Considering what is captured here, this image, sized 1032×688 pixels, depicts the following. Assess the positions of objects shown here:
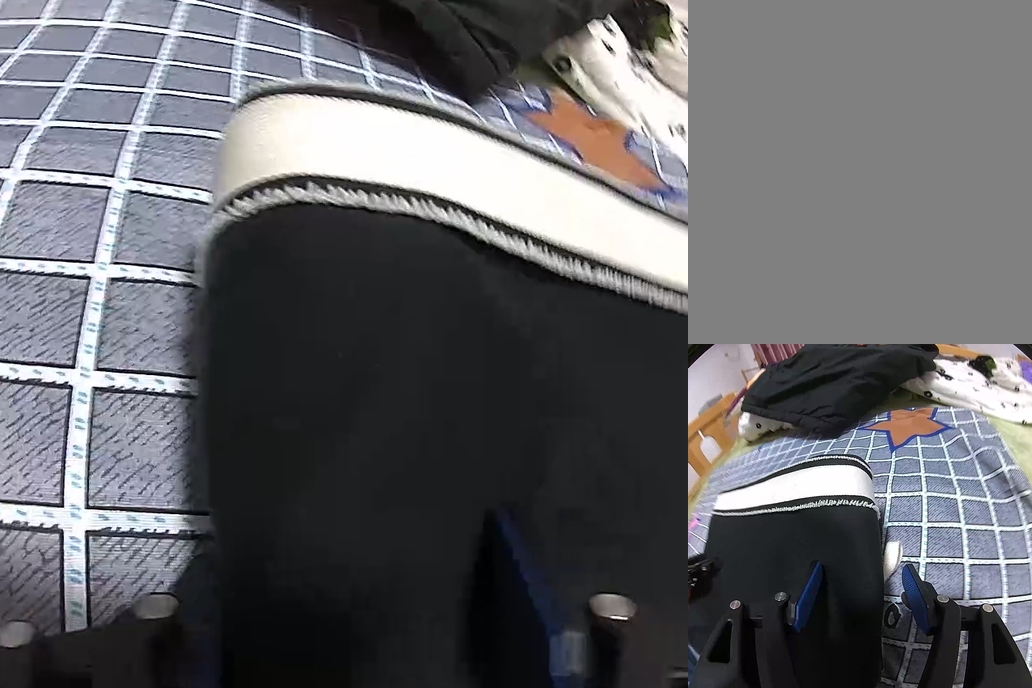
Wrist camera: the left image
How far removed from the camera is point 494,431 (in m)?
0.123

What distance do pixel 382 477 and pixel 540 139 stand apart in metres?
0.348

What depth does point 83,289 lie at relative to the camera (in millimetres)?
132

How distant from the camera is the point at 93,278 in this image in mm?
135

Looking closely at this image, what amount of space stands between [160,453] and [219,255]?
5.0 cm

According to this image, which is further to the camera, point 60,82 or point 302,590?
point 60,82

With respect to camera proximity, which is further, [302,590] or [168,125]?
[168,125]

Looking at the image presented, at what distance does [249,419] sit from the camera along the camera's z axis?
3.97 inches

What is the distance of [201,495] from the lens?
0.112 metres

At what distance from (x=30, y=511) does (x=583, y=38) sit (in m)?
0.704

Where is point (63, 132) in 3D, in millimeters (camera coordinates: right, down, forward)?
(-115, -88, 167)

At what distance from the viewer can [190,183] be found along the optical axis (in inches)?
6.85

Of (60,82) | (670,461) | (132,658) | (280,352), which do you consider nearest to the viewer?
(132,658)

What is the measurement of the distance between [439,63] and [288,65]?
0.382 feet

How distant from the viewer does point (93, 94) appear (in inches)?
7.42

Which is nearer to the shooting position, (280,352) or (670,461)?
(280,352)

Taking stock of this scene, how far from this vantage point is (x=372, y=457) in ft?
0.337

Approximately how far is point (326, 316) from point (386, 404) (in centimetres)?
2.4

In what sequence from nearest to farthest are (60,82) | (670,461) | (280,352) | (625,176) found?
(280,352)
(670,461)
(60,82)
(625,176)

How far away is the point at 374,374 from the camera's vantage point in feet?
0.366

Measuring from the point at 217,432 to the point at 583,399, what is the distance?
0.370ft

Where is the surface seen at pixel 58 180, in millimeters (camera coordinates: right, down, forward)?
(-103, -60, 152)

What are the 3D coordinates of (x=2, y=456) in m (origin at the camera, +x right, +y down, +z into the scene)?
(-0.083, 0.025, 0.097)
